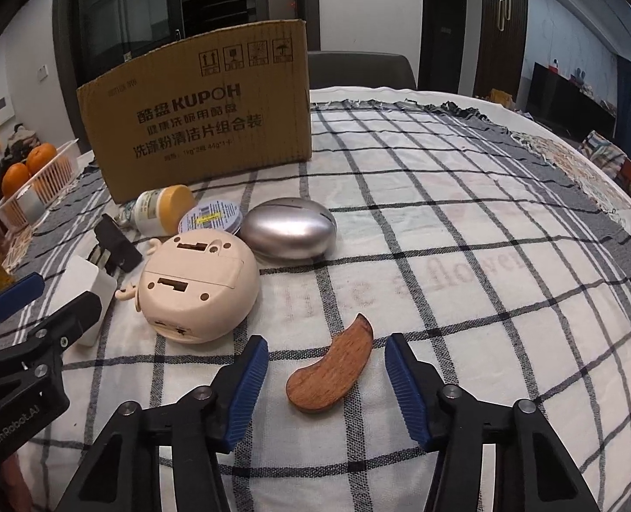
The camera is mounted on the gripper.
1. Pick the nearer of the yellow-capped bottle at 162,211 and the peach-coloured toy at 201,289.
The peach-coloured toy
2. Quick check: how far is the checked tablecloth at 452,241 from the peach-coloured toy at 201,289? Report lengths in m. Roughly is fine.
0.17m
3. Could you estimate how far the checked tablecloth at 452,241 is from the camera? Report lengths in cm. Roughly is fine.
18cm
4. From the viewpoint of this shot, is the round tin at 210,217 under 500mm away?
Yes
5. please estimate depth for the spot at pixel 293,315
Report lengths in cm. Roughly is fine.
14cm
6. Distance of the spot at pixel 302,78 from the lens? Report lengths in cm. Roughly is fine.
20cm
